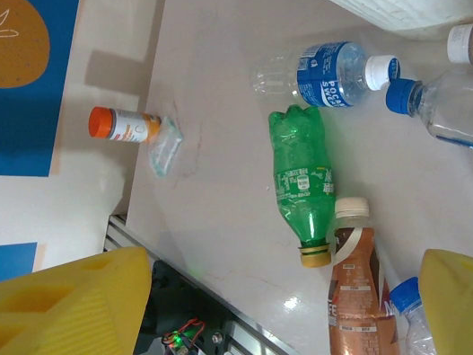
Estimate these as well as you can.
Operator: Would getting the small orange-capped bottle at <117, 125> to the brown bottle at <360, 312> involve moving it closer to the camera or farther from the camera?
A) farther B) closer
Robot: B) closer
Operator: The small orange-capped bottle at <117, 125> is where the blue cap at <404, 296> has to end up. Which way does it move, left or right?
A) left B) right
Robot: A) left
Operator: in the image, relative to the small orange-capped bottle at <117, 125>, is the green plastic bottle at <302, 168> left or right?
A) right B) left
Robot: A) right
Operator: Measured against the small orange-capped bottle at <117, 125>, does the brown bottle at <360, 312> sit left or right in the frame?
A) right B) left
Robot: A) right
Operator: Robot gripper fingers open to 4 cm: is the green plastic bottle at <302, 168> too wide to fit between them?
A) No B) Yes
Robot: B) Yes
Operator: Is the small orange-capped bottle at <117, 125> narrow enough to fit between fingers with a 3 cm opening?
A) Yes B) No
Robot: B) No
